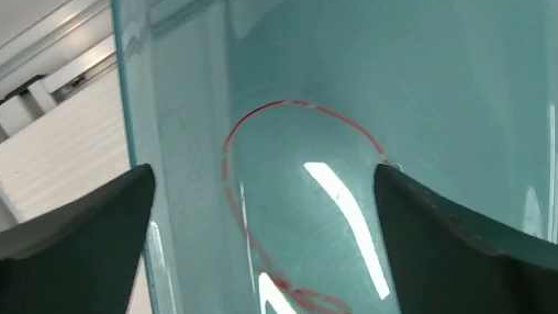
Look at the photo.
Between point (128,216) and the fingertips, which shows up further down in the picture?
Point (128,216).

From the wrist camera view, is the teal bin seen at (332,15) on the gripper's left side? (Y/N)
N.

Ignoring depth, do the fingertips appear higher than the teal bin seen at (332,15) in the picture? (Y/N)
N.

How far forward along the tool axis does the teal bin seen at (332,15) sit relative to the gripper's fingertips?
Approximately 12.3 cm.

